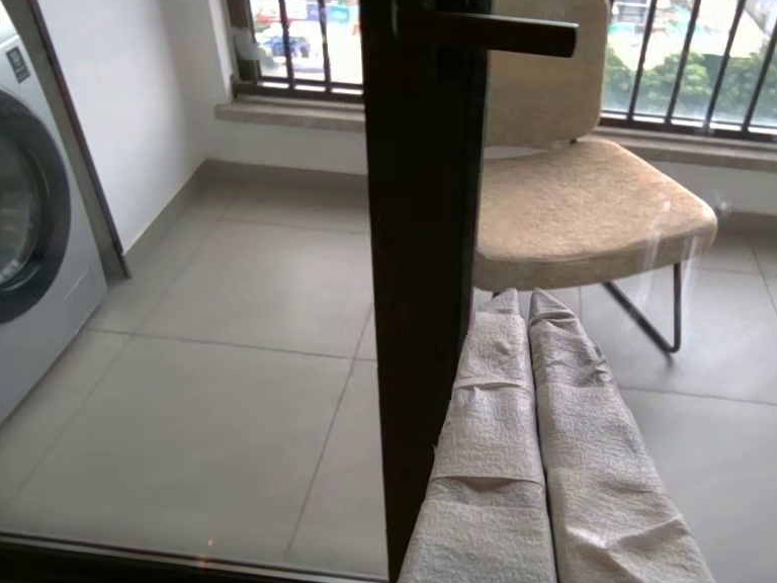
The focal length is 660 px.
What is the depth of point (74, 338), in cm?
167.1
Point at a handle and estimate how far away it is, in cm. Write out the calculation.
Position in the image: (492, 31)
Endpoints: (398, 25), (577, 40)
Apparent size = √((577 - 398)² + (40 - 25)²) = 180 px
Physical size ≈ 11.6 cm
Depth = focal length × physical size / apparent size = 660 × 11.6 / 180 = 42.5 cm
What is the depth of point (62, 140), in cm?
150.7
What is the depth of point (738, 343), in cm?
181.3
